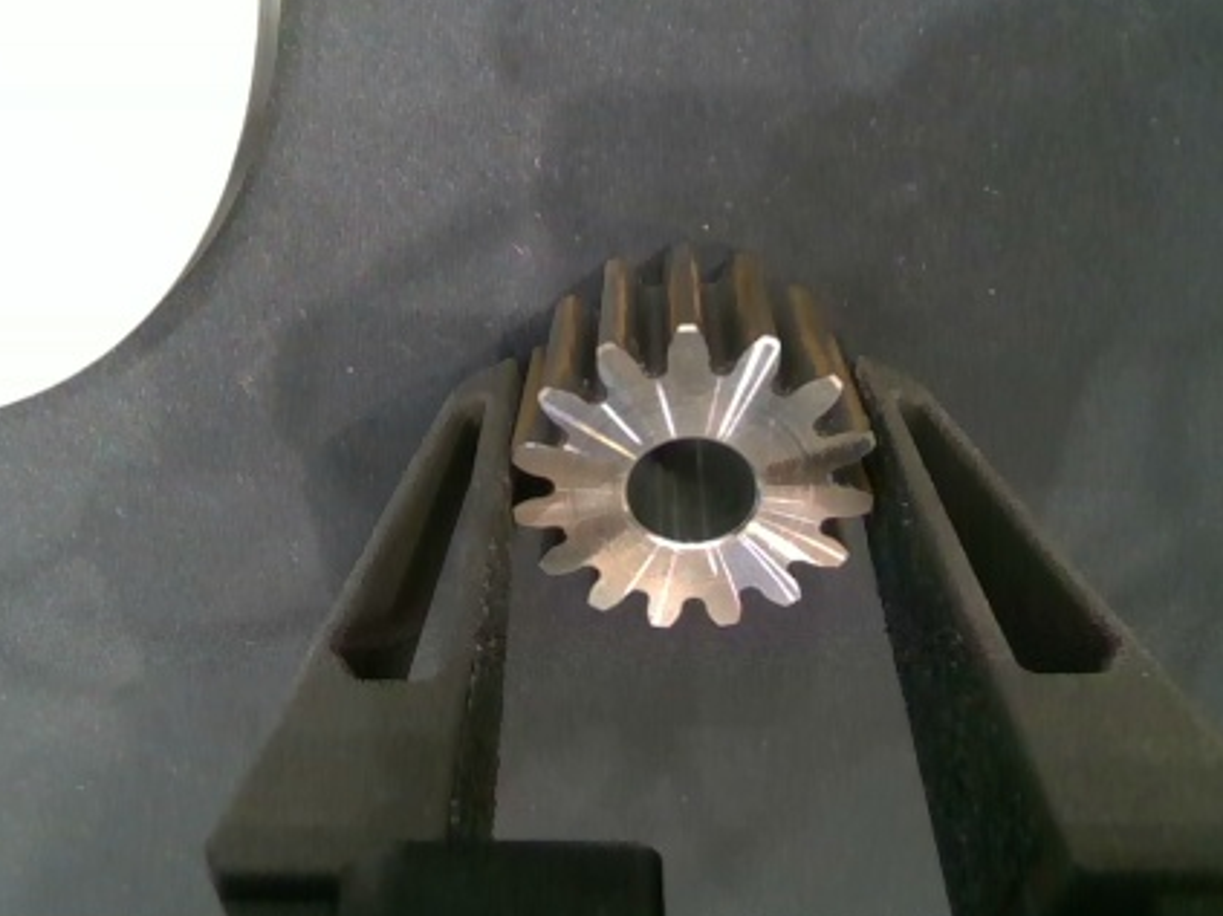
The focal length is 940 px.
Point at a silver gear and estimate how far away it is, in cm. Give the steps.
Location: (692, 414)
Endpoints: (536, 475), (831, 475)
Size in pixels = 831 - 536 = 295 px
Actual size ~ 3.4 cm
Distance from the camera = focal length * actual size / size in pixels = 940 * 3.4 / 295 = 10.8 cm
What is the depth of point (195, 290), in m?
0.12
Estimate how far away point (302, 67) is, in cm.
10.8
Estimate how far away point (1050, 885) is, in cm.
6.5
